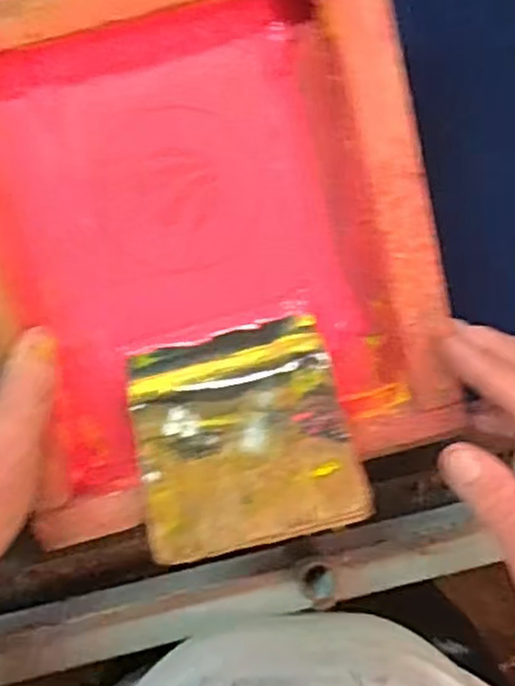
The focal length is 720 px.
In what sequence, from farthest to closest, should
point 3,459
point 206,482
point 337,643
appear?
point 337,643, point 206,482, point 3,459

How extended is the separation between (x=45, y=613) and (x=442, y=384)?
25.9cm

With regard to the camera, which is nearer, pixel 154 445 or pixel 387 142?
pixel 387 142

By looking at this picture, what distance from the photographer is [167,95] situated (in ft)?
1.20

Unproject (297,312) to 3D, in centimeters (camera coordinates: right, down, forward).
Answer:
(2.2, -1.7, 38.6)

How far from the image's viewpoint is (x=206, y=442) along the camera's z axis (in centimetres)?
36.0

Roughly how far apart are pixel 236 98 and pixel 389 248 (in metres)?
0.11

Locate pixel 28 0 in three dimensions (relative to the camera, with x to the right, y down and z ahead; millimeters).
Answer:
(-105, -157, 319)

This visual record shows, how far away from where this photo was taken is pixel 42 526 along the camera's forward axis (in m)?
0.37

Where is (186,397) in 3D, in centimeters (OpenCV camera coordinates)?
(-3.6, 2.7, 36.9)

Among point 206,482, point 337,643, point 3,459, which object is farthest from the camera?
point 337,643

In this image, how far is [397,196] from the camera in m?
0.34

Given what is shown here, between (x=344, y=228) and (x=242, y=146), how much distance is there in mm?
70

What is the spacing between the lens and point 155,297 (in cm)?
38.8

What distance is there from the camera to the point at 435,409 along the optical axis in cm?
36.3

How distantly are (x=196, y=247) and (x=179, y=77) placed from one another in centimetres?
8.9

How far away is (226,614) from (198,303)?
0.19 metres

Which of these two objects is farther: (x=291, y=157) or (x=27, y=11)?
(x=291, y=157)

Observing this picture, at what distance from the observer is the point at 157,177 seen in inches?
14.76

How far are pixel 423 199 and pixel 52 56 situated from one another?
195 mm

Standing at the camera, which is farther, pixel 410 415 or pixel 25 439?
pixel 410 415

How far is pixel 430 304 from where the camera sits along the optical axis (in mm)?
352

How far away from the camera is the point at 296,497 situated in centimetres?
35.0
